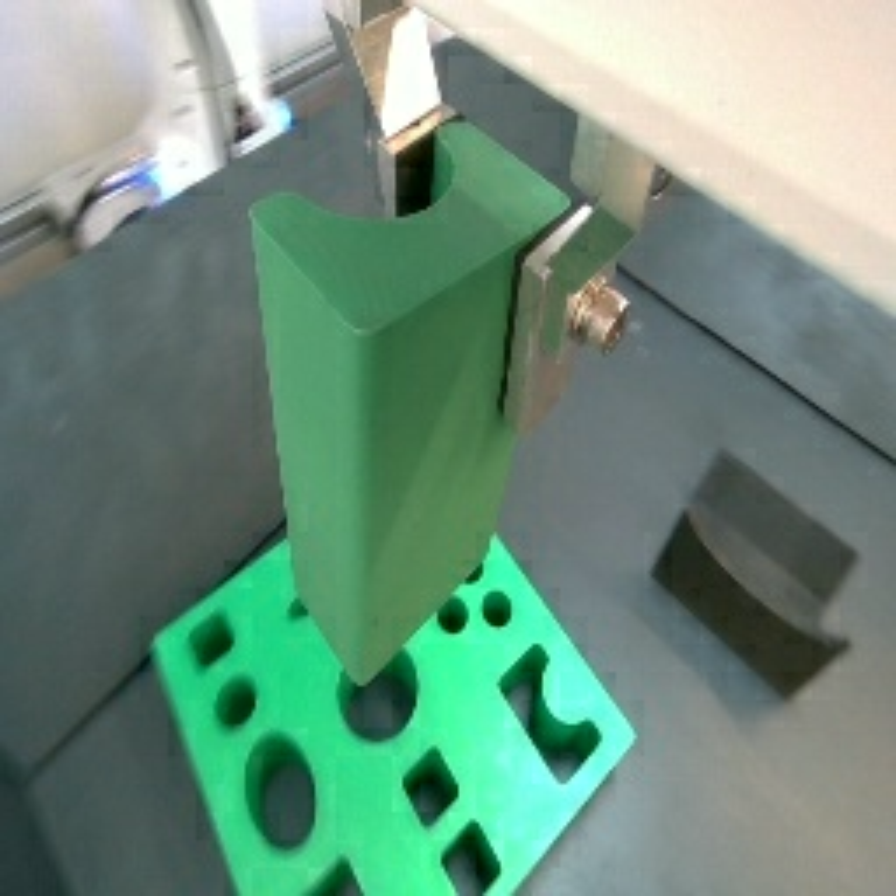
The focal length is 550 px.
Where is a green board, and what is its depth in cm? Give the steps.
Position in the image: (488, 736)
Edge pixels: (181, 722), (622, 715)
Span in pixels = sqrt((622 - 181)**2 + (722 - 715)**2) = 441 px
Physical span ~ 28.1 cm
Distance from the camera = focal length * physical span / span in pixels = 550 * 28.1 / 441 = 35.0 cm
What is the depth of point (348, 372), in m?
0.11
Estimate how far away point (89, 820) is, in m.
0.36
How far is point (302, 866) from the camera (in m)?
0.31
